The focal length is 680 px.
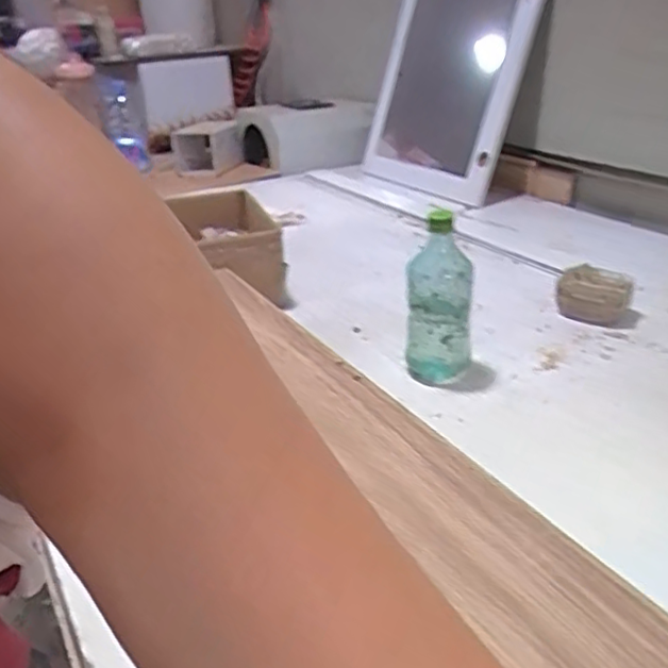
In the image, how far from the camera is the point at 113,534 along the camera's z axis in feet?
0.486

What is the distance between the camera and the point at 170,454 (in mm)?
149

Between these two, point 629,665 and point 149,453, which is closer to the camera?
point 149,453

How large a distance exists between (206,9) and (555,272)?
205.7cm

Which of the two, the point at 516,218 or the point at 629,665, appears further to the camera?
the point at 516,218

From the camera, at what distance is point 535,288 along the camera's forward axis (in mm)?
1084

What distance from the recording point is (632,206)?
4.363 feet

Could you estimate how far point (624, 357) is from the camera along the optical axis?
89.1 centimetres

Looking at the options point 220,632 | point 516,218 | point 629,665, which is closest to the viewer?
point 220,632

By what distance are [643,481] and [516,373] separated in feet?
0.764

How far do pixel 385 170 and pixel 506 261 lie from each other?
2.447 feet

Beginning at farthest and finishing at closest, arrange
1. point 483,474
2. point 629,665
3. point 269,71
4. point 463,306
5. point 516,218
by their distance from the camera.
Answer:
point 269,71 > point 516,218 > point 463,306 > point 483,474 > point 629,665

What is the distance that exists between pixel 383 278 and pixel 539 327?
11.95 inches

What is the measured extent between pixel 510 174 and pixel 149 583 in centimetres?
161.2

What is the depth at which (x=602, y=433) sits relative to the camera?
73.3 cm

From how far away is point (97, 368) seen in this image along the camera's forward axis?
14.9cm

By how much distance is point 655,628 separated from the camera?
369mm

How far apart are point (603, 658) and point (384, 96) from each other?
1774mm

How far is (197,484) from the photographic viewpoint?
0.486ft

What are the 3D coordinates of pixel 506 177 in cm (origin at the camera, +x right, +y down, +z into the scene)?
(41.6, -37.8, 164.3)

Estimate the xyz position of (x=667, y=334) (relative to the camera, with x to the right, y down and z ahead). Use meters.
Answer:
(0.455, 0.001, 0.931)

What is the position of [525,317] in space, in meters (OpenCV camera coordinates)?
(0.281, -0.024, 1.001)

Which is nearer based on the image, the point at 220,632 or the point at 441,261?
the point at 220,632
